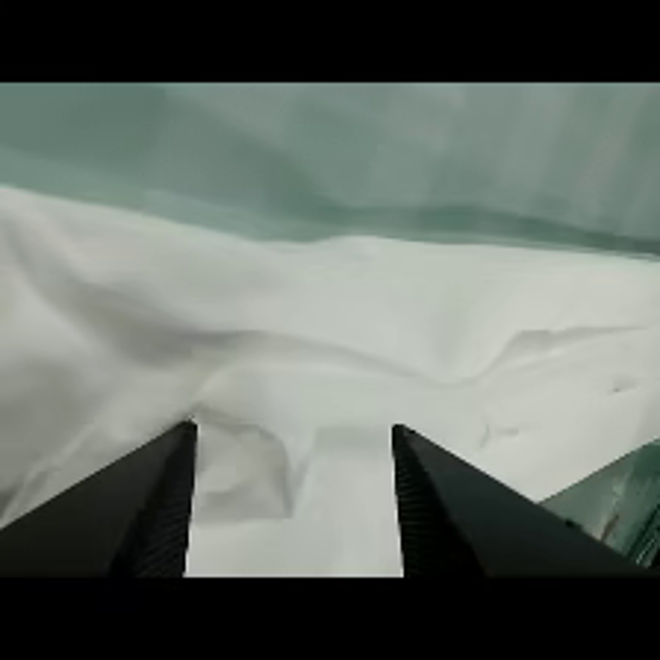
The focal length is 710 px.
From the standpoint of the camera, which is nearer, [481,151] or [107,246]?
[107,246]

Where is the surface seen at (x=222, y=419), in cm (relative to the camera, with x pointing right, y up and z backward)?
(-2.8, -2.6, -23.5)

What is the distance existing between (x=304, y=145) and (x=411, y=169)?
0.053 metres

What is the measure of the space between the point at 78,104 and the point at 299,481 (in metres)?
0.172

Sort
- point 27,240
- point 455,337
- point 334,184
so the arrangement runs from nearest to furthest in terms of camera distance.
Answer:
point 27,240 → point 334,184 → point 455,337

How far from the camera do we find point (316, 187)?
0.220 m

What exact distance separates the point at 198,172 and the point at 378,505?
0.662ft

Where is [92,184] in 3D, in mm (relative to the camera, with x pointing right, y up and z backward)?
(-51, 37, -167)

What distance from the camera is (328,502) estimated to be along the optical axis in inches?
11.93

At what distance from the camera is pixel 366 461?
31.2 cm

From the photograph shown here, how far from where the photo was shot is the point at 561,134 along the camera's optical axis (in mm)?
310

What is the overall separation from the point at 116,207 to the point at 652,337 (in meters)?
0.463

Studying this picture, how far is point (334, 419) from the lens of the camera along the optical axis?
281 mm

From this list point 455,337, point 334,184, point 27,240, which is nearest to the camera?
point 27,240

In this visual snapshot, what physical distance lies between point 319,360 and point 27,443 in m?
0.108

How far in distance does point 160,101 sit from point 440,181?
0.411ft

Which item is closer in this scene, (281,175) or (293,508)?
(281,175)

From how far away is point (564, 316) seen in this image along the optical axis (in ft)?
1.298

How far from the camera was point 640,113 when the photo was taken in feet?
1.169

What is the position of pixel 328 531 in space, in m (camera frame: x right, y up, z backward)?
(0.009, -0.084, -0.313)

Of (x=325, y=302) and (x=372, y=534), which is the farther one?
(x=372, y=534)

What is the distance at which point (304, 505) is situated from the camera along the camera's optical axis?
29.1cm

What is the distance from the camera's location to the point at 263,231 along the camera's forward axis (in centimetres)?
21.1
